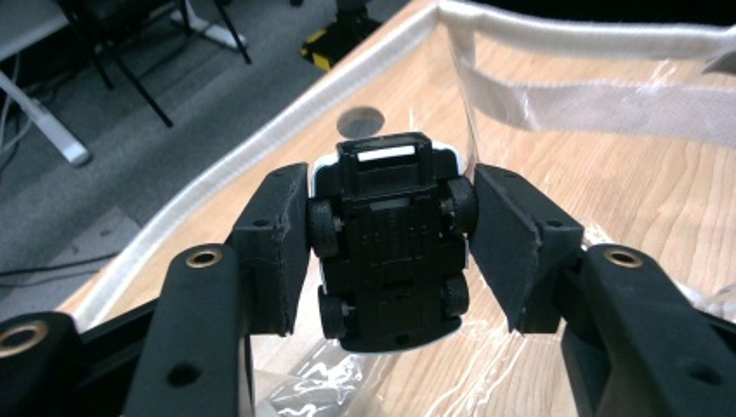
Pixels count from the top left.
Please report the distance between the lens and pixel <672, 301>. [centimetres] Return JSON.
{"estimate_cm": 6.3}
What's farther from the viewpoint: the upturned toy car at pixel <391, 252> or pixel <717, 101>? Return JSON.
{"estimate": "pixel <717, 101>"}
Determine the additional camera distance of pixel <42, 271> over pixel <337, 249>. [centimetres] Return JSON.
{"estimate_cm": 98.8}
Say the depth of pixel <420, 311>. [centimetres] Return JSON.
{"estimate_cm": 11.8}
